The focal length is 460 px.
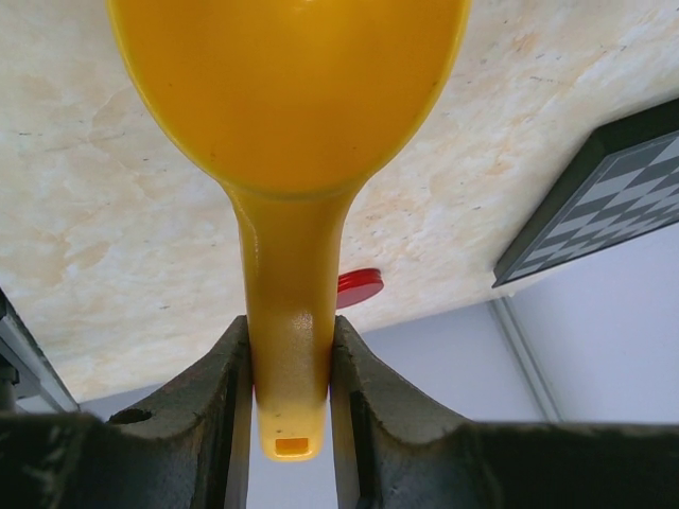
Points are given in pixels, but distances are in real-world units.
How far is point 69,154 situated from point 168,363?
36.2cm

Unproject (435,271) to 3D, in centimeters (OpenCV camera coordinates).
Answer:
(9.9, 1.8, 48.7)

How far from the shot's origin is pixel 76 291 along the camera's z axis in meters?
0.246

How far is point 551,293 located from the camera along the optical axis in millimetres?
807

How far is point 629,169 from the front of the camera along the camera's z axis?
0.308 m

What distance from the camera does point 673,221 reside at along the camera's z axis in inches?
21.72

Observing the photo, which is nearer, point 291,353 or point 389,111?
point 389,111

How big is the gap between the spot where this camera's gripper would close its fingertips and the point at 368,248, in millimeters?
204

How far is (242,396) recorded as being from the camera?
4.01 inches

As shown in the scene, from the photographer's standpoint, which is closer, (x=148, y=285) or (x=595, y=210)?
(x=148, y=285)

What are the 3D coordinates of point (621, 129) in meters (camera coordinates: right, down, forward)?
(0.164, -0.073, 0.279)

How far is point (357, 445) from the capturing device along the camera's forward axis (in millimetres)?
76

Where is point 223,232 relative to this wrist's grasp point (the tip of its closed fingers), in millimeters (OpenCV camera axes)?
(-48, -33, 95)

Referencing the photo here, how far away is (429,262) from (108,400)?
42.8 centimetres

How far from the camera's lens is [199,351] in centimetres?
47.0

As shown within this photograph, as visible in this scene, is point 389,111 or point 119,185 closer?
point 389,111

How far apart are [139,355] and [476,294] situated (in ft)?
1.625

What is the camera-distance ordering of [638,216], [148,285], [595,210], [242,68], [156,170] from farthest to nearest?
1. [638,216]
2. [595,210]
3. [148,285]
4. [156,170]
5. [242,68]

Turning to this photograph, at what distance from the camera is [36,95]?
0.125 metres

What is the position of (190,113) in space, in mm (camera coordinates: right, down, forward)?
(-26, -24, 77)

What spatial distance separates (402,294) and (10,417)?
1.686 ft

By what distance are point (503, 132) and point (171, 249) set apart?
0.613ft

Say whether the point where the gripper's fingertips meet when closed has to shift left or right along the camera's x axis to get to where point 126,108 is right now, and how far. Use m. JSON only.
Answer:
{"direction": "left", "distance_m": 0.053}

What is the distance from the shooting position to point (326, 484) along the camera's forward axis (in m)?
0.631

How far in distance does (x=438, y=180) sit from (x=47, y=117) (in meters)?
0.206

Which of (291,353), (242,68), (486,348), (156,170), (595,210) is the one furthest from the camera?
(486,348)

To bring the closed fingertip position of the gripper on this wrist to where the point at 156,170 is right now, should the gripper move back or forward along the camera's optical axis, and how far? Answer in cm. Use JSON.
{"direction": "forward", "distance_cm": 2.8}
